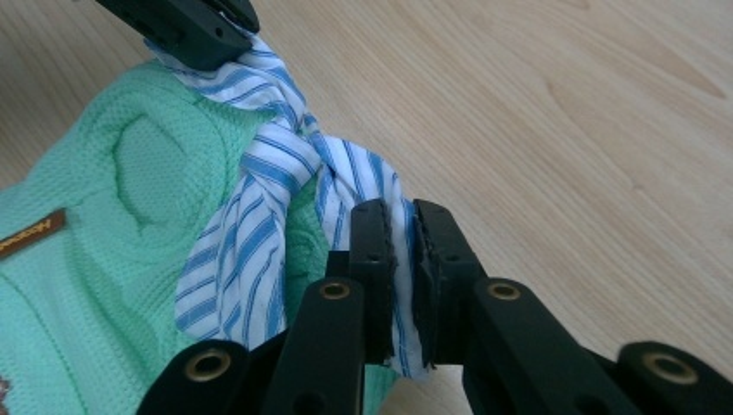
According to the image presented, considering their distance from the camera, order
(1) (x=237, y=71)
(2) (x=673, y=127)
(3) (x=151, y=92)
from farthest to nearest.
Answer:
(2) (x=673, y=127)
(3) (x=151, y=92)
(1) (x=237, y=71)

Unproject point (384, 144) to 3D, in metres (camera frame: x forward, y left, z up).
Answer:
(0.160, -0.008, 0.027)

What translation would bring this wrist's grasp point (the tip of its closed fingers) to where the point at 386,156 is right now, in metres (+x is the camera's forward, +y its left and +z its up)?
(0.046, 0.000, 0.030)

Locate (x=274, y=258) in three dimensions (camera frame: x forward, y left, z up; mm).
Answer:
(92, 22, -12)

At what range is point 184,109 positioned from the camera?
137mm

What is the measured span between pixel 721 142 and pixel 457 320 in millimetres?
158

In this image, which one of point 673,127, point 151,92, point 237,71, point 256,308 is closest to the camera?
point 256,308

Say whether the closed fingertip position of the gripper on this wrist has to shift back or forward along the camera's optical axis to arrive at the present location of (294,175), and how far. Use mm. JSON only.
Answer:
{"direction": "back", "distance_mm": 17}

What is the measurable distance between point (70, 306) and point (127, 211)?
40 millimetres

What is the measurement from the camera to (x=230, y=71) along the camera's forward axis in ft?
0.39

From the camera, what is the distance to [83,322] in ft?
0.44

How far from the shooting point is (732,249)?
0.14 metres

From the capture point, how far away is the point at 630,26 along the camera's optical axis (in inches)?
6.93

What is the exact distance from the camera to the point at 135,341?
0.398 ft

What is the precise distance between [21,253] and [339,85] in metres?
0.14

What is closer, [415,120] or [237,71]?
[237,71]

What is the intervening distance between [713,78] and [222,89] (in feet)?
0.67

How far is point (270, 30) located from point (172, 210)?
4.16 inches

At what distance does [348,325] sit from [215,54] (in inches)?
3.97

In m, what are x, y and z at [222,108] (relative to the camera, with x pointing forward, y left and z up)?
(0.134, 0.051, 0.036)

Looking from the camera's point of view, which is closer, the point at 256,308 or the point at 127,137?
the point at 256,308

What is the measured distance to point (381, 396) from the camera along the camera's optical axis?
4.09 inches

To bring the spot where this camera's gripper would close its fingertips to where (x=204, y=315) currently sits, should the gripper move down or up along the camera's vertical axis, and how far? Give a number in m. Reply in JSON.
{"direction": "down", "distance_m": 0.020}

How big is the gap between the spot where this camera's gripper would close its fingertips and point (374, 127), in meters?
0.07

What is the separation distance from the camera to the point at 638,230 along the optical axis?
0.14 metres

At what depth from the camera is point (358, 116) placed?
0.17 m

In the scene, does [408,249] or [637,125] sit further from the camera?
[637,125]
